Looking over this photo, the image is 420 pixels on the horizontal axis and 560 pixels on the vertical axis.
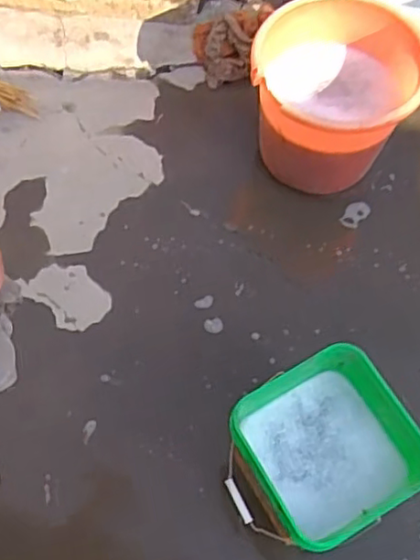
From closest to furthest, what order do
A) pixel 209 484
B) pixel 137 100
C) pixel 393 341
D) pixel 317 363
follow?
pixel 317 363
pixel 209 484
pixel 393 341
pixel 137 100

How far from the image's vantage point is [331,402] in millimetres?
1101

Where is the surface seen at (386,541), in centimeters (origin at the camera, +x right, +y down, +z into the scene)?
(31.3, 46.5, 116.0)

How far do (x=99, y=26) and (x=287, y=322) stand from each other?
88.5 cm

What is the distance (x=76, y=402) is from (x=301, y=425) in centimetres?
45.0

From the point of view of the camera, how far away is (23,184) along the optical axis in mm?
1475

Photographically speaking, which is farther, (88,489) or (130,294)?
(130,294)

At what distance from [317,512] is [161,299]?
20.97 inches

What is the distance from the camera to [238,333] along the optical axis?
4.355ft

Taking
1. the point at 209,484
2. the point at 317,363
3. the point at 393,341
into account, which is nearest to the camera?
the point at 317,363

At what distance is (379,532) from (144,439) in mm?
455

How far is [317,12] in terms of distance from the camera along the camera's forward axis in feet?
4.344

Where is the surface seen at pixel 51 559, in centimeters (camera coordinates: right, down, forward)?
(-28.6, 50.6, 113.9)

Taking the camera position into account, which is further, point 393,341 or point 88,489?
point 393,341

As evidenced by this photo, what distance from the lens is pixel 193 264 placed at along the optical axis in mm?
1377

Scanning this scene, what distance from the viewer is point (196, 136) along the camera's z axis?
1533mm

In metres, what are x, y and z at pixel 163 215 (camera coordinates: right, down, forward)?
(-0.105, -0.143, 1.433)

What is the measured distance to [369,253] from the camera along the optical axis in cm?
140.7

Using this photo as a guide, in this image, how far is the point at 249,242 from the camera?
1412mm

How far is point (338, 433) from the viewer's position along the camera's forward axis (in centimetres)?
107.9

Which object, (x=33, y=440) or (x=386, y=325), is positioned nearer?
(x=33, y=440)

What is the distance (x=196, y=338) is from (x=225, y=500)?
32.2 cm

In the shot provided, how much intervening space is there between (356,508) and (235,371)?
0.367 m
